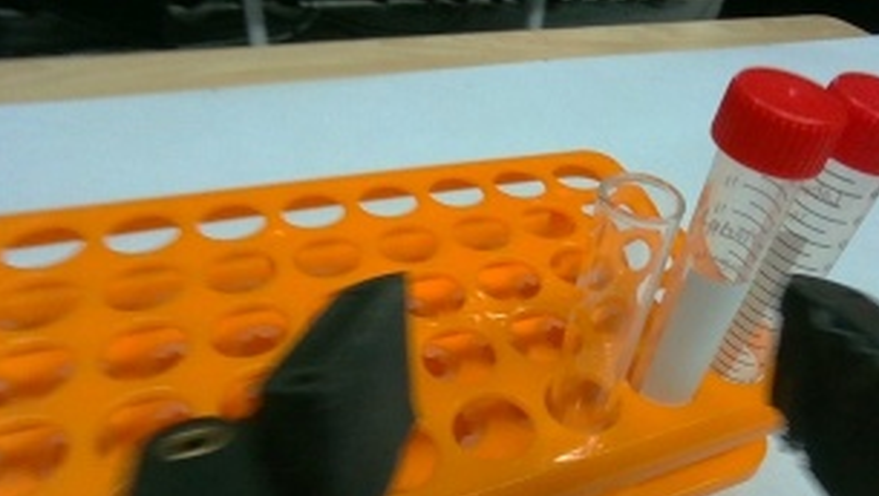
Please work out how wide the red cap @ 779,119 is. [cm]
2.0

Which is closer to where the photo was taken from, the red cap @ 779,119 or the orange rack?
red cap

Between the red cap @ 779,119 and the orange rack @ 116,312, what's the distance? [cm]
15.3

